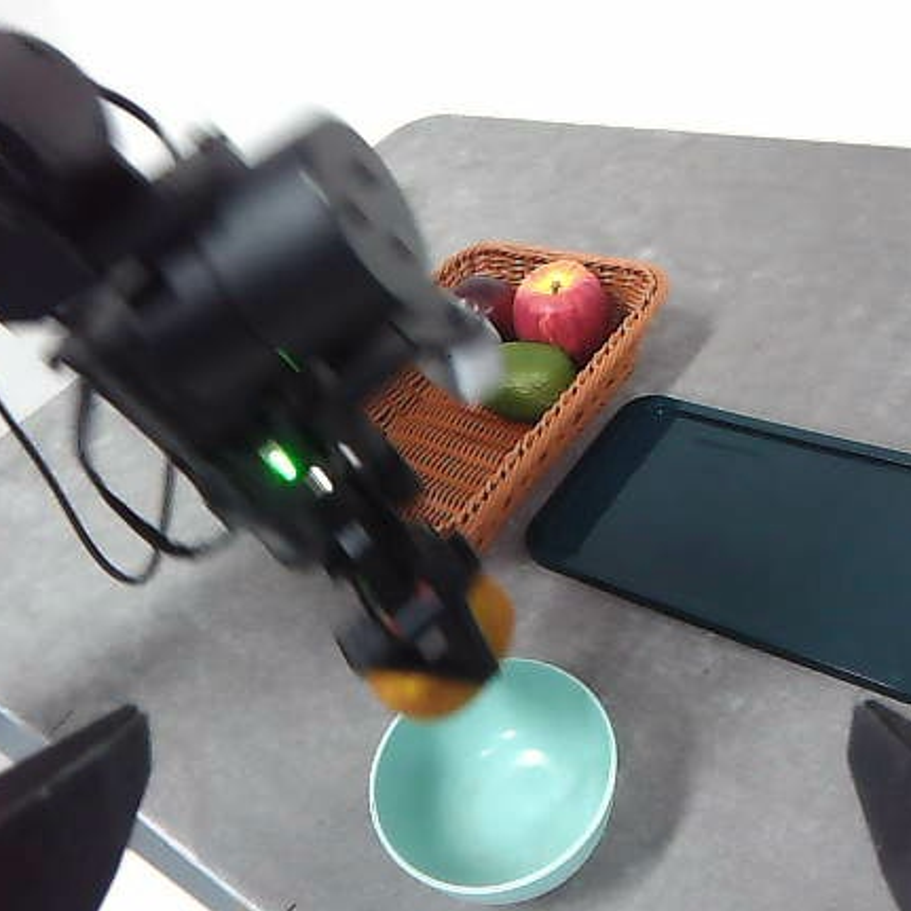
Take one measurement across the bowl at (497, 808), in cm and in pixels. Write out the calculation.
Physical size ≈ 11.8 cm
Edges: (385, 850), (614, 731)
Size in pixels = √((614 − 385)² + (850 − 731)²) = 258 px
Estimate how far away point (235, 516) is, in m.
0.355
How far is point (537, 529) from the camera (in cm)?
61.6
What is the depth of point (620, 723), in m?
0.510
